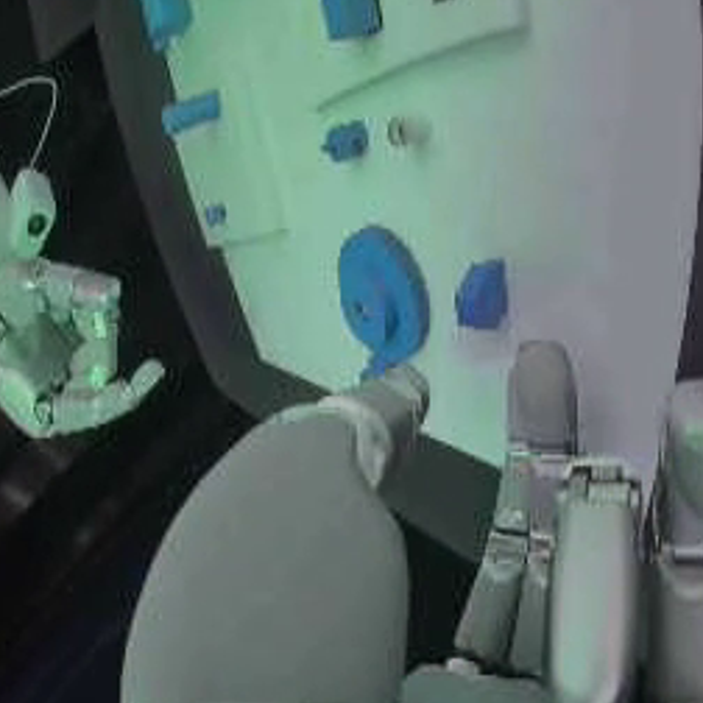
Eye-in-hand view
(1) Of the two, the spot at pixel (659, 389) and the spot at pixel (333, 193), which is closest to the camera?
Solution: The spot at pixel (659, 389).
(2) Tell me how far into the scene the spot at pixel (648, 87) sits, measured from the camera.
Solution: 3.1in.
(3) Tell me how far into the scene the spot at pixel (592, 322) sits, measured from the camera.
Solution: 4.9in.
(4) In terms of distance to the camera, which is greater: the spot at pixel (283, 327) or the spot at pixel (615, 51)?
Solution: The spot at pixel (283, 327).
